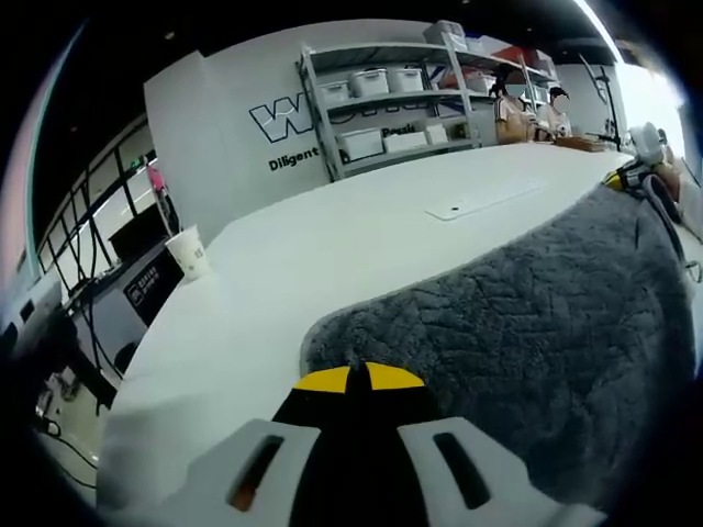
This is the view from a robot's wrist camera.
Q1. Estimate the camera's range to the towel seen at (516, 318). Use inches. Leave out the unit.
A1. 4.5

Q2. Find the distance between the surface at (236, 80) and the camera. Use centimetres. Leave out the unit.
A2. 162.6

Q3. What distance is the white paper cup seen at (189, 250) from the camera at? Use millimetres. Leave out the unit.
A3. 329

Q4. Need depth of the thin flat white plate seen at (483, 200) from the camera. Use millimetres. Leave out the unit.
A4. 299

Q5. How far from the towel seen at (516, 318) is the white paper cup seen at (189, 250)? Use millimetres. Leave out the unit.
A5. 447

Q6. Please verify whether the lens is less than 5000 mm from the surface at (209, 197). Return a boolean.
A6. True

